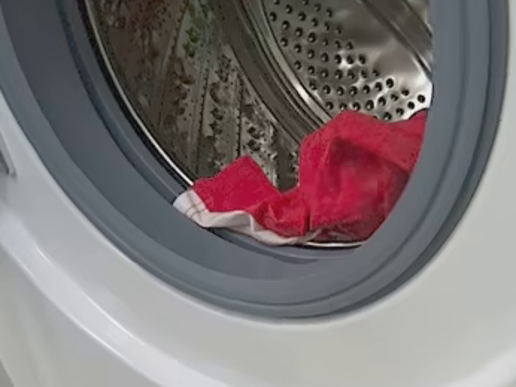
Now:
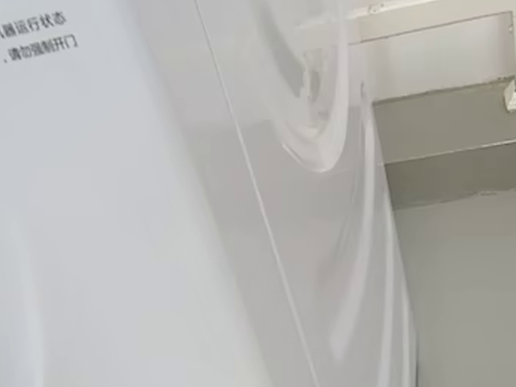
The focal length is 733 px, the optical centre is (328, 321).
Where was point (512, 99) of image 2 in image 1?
out of view
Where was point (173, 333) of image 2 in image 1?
out of view
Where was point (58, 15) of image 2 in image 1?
out of view
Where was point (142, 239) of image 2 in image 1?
out of view
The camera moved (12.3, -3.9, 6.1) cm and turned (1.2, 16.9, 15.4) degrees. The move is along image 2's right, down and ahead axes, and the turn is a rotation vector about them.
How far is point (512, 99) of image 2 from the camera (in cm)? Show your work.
Same point in image 1: out of view, so can't triangulate
Depth ≈ 98.8 cm
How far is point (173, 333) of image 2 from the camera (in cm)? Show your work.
Same point in image 1: out of view, so can't triangulate
Depth ≈ 26.6 cm
